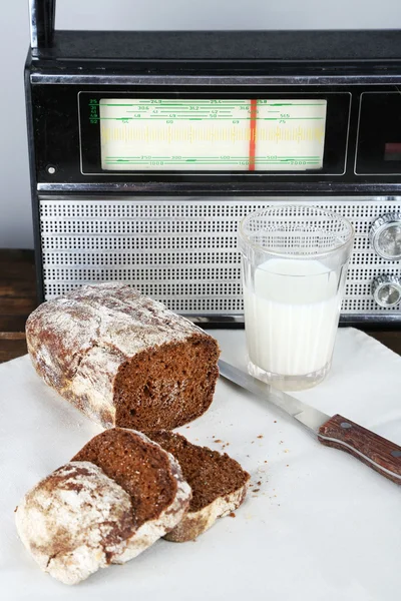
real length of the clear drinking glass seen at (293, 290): 116 millimeters
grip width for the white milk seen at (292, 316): 58 millimeters
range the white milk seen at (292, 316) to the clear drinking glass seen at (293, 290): 16 millimeters
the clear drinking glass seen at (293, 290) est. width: 62 millimeters
